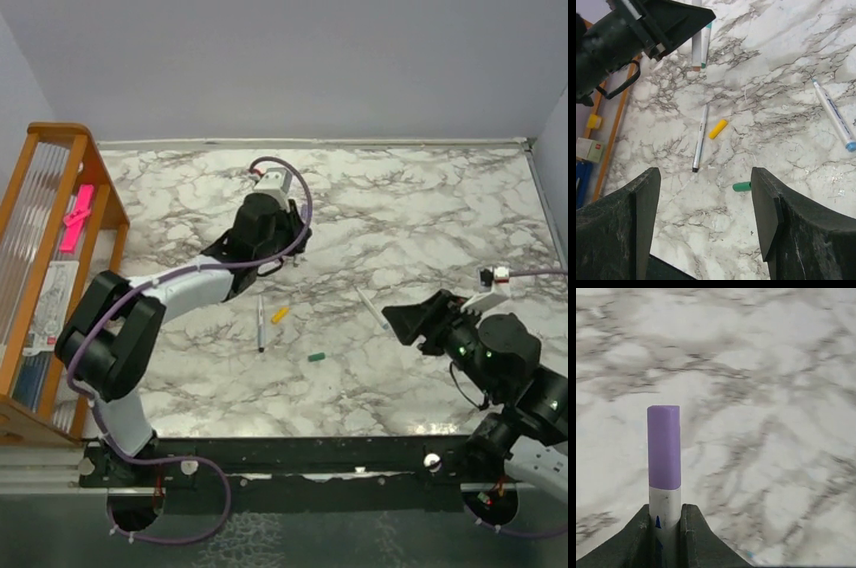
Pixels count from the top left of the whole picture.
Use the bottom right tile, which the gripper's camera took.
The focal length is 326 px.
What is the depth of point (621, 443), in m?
0.270
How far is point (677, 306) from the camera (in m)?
0.330
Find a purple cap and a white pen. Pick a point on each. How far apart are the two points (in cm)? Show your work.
Purple cap: at (665, 446), depth ≈ 11.8 cm
White pen: at (665, 502), depth ≈ 11.9 cm
Offset across the image ≈ 2.0 cm
Depth offset = 11.9 − 11.8 = 0.1 cm
Distance = √(offset across the image² + depth offset²) = √(2.0² + 0.1²) = 2.0 cm
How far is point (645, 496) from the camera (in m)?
0.268
